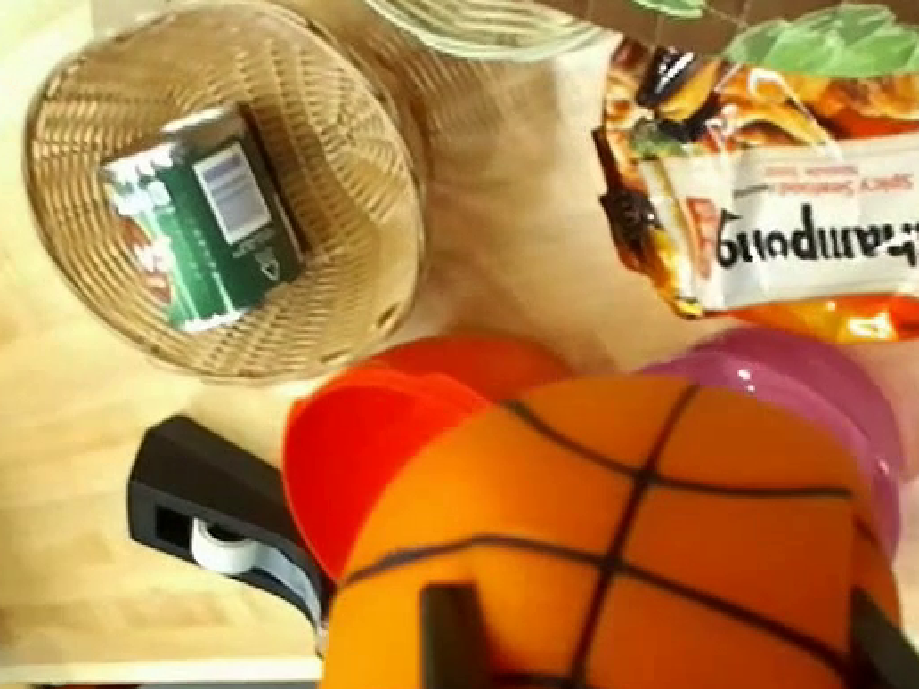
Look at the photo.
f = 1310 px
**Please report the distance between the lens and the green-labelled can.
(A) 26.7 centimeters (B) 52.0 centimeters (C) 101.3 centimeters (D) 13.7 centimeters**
B

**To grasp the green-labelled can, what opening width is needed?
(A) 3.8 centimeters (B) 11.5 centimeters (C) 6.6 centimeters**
C

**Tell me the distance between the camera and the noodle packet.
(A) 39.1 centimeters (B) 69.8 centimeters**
A

